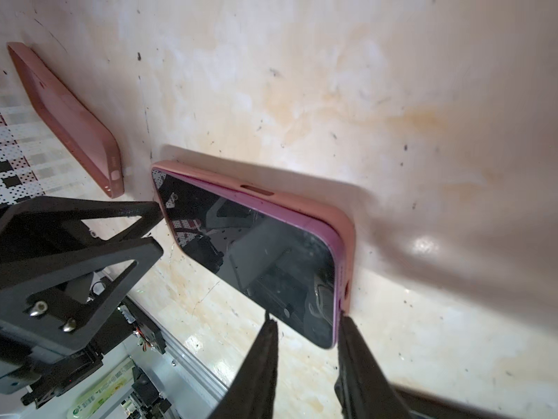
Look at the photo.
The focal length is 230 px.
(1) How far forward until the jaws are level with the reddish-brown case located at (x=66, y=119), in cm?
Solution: Roughly 19.8 cm ahead of the tips.
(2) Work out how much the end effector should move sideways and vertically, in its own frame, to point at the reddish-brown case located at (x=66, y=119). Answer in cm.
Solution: You'd move 25.2 cm left and 5.2 cm up.
